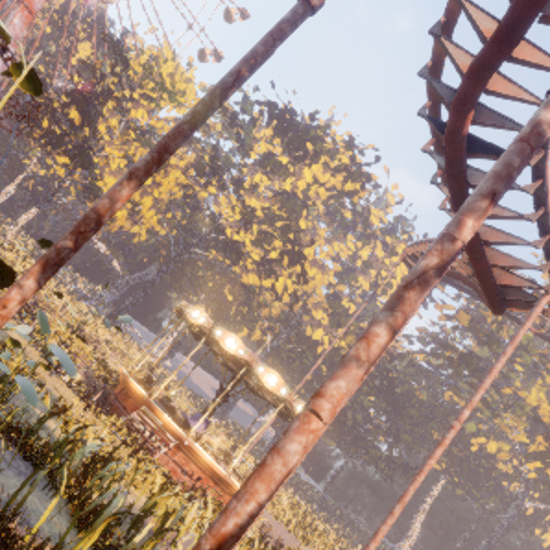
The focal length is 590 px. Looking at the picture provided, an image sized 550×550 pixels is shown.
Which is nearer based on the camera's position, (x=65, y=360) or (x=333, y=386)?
(x=333, y=386)

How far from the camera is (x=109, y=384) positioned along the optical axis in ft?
84.7

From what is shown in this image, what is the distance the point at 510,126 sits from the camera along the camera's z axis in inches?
387

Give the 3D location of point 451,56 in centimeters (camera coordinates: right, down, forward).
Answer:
(273, -349, 934)

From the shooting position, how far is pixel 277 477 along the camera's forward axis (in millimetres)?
3263

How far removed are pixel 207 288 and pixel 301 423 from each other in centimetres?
7191

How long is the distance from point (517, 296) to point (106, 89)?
3396 centimetres

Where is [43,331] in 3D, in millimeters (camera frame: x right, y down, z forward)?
(-3089, 721, 7647)

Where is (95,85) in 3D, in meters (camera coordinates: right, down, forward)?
(-13.56, -14.23, 41.46)

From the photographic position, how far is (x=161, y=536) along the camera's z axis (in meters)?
11.6

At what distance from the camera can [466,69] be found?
9.22 metres

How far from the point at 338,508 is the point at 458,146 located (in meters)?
73.1

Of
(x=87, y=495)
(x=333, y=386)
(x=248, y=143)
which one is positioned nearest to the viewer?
(x=333, y=386)

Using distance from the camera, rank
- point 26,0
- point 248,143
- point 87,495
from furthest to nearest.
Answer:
point 248,143 → point 26,0 → point 87,495

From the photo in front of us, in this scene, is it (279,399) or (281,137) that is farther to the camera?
(281,137)

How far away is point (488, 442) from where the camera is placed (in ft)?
224

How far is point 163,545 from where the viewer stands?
1254 cm

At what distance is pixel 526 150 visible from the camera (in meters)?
3.82

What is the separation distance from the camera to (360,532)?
73904 mm

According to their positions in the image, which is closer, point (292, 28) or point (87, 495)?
point (292, 28)

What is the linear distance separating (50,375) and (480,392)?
39.0 feet

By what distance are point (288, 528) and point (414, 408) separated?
35324 mm

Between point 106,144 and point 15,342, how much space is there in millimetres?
34739
